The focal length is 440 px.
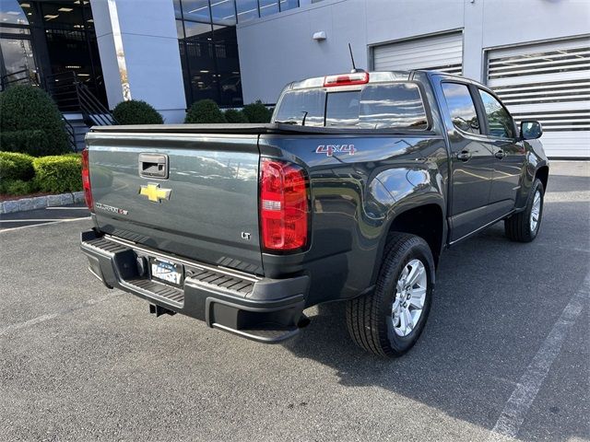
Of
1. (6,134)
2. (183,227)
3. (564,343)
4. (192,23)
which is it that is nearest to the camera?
(183,227)

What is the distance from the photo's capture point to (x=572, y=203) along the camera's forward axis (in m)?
7.49

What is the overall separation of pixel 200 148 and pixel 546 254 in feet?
14.2

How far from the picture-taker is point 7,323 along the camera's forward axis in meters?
3.73

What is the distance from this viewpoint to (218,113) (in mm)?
13883

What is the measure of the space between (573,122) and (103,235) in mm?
12912

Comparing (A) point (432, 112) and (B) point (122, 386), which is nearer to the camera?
(B) point (122, 386)

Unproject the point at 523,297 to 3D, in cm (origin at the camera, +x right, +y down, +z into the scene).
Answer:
(202, 68, 392)

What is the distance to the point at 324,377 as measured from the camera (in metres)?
2.88

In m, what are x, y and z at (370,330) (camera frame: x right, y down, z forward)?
(0.48, 0.70, 2.83)

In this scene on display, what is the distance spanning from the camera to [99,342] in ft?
11.1

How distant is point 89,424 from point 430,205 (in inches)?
104

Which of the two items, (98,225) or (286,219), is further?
(98,225)

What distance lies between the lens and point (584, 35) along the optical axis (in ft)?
37.1

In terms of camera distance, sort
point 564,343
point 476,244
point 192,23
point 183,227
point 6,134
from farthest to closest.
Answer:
point 192,23 > point 6,134 > point 476,244 > point 564,343 > point 183,227

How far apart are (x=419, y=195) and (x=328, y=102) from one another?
135cm

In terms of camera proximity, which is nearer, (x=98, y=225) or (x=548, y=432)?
(x=548, y=432)

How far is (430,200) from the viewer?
320 cm

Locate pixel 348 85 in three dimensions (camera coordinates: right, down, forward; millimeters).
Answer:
(462, -1164, 3801)

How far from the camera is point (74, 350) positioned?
3270mm

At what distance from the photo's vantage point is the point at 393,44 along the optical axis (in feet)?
49.6

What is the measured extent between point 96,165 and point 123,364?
1.41 metres

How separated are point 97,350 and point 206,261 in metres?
1.34
